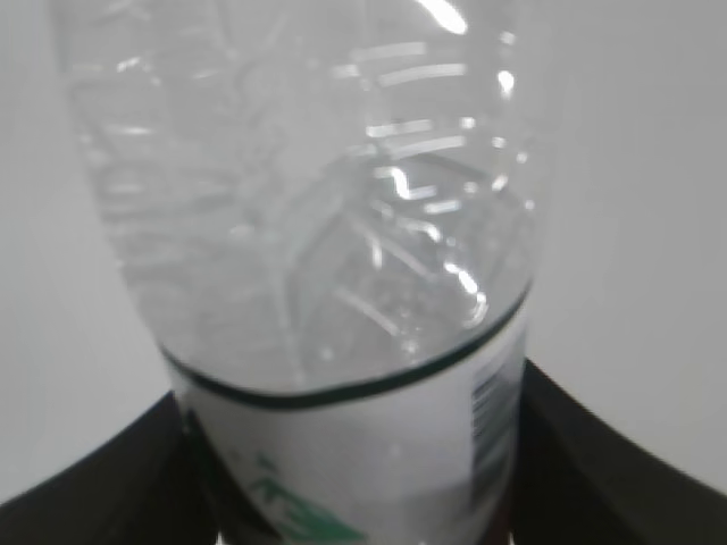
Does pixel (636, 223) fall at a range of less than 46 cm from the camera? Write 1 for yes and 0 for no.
1
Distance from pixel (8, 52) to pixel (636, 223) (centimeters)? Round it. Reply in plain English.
Straight line: 33 cm.
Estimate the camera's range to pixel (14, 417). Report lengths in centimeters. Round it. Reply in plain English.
27 cm from the camera.
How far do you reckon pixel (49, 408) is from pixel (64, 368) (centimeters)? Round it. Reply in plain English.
The distance is about 2 cm.
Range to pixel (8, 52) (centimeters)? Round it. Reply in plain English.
The depth is 29 cm.
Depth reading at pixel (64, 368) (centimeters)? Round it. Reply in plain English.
Somewhere near 27 cm.
